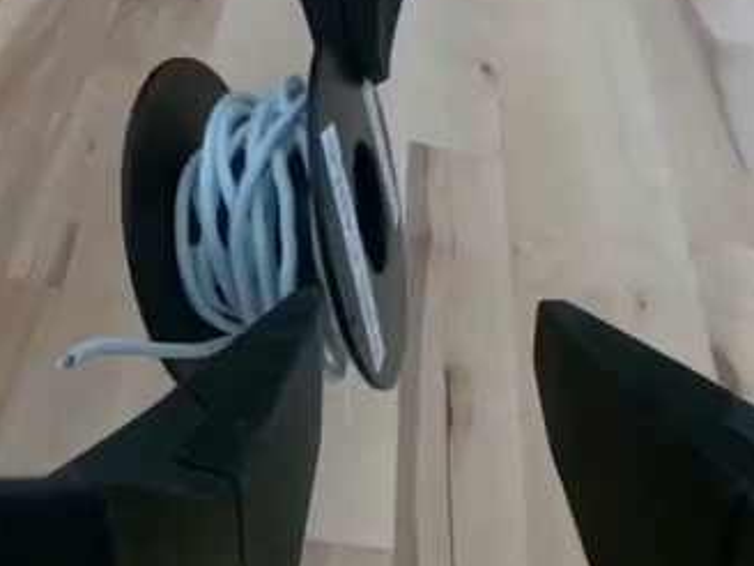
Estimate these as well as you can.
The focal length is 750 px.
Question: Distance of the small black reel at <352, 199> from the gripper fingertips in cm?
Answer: 2.9

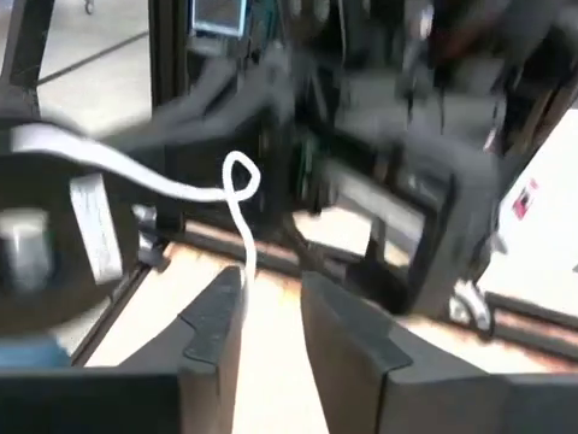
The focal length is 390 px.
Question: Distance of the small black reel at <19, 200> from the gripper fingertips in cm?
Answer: 7.3

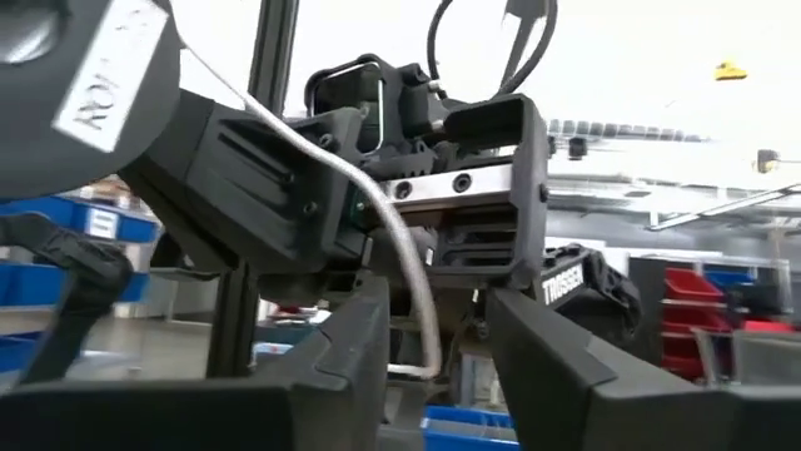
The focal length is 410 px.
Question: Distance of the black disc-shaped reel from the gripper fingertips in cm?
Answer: 8.7

